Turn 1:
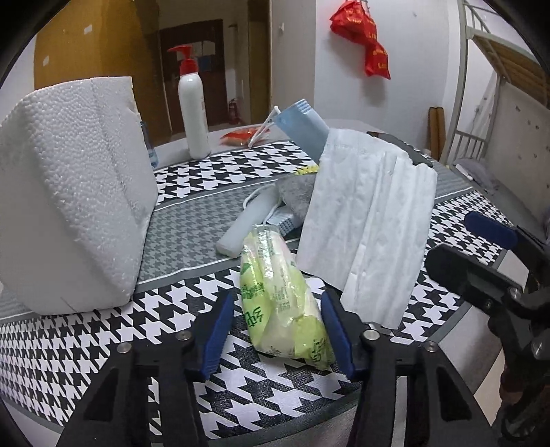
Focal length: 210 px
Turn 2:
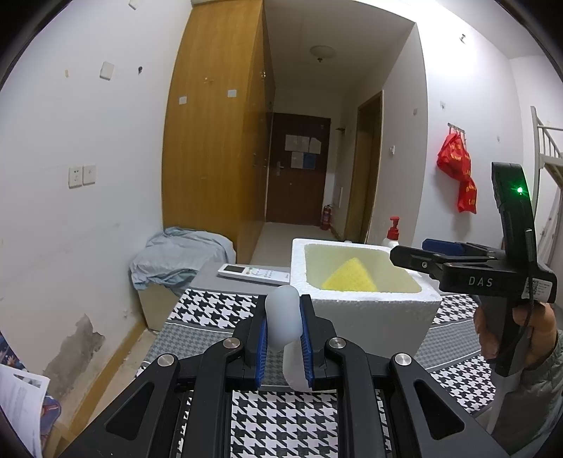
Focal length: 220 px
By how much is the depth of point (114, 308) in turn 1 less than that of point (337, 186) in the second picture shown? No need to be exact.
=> 338 centimetres
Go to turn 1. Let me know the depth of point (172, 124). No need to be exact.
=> roughly 292 centimetres
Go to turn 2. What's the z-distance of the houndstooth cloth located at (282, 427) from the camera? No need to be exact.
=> roughly 19 centimetres
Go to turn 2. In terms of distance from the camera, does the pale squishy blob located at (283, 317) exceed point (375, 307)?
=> no
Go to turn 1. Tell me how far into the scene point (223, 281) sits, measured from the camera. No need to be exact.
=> roughly 15 centimetres
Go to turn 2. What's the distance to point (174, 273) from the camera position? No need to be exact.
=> roughly 103 centimetres
